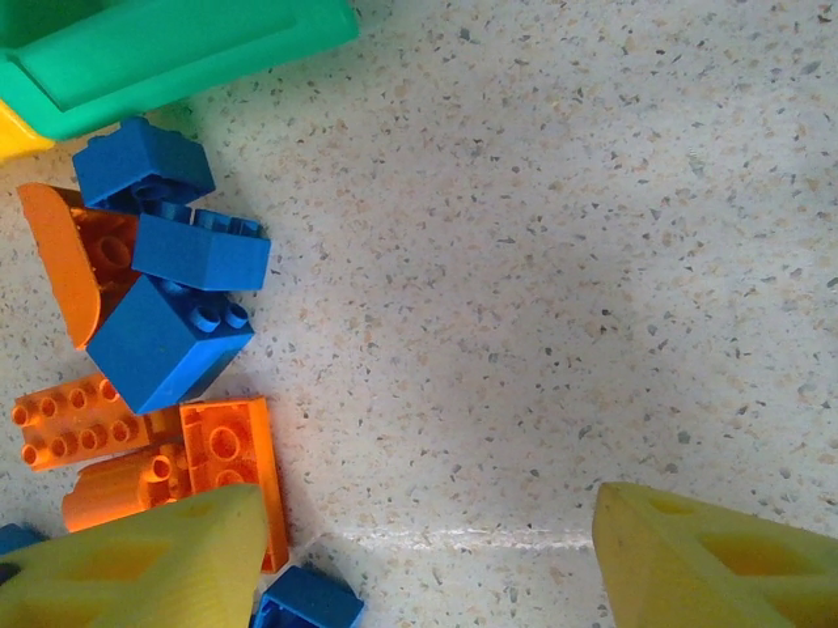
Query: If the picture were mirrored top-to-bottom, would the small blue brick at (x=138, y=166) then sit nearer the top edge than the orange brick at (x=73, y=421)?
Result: No
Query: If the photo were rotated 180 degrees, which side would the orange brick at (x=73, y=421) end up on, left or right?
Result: Right
